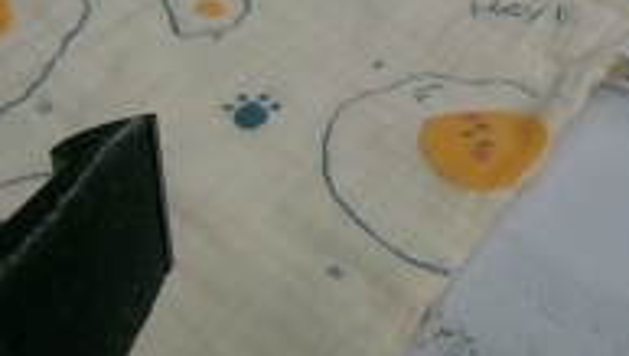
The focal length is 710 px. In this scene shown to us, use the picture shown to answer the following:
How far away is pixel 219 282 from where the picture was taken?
0.593 feet

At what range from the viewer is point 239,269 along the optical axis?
0.601 feet

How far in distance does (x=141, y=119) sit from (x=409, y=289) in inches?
3.80

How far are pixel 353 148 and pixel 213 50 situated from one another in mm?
62

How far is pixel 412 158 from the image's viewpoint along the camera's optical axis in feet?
0.667

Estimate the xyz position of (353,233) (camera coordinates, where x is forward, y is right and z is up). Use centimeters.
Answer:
(18.8, 1.1, -1.4)

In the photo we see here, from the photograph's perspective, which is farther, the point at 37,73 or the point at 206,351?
the point at 37,73

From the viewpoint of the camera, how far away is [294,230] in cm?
18.9

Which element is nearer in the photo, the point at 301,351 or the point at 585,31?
the point at 301,351

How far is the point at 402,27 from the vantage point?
0.240 m

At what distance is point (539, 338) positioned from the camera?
16.9 centimetres

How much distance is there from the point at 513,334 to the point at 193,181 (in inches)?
3.70

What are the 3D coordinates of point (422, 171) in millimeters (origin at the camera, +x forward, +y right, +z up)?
(200, 31, 2)

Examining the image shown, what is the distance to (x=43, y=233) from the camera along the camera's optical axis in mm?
74

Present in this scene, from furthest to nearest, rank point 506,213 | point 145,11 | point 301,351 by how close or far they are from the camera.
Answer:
point 145,11
point 506,213
point 301,351

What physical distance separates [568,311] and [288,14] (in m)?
0.136

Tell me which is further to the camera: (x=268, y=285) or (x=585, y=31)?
(x=585, y=31)

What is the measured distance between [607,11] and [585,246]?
10.3 cm

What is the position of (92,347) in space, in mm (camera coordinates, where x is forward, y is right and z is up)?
(83, -24, -19)

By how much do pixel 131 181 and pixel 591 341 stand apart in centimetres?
12.1

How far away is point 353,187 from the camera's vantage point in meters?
0.198

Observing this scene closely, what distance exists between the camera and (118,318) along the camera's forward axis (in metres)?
0.090

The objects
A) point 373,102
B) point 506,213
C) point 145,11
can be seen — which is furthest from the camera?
point 145,11
